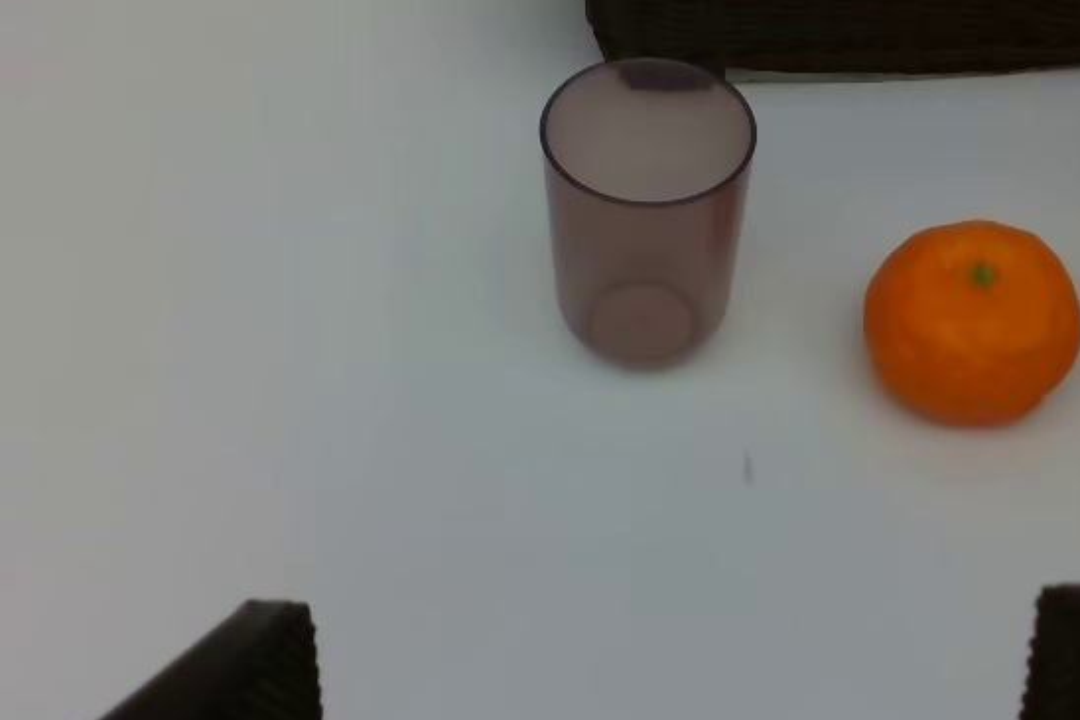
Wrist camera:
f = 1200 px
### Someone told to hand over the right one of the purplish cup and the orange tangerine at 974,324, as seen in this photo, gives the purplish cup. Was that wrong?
yes

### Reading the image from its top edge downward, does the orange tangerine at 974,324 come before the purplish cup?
no

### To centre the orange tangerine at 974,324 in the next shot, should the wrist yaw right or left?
right

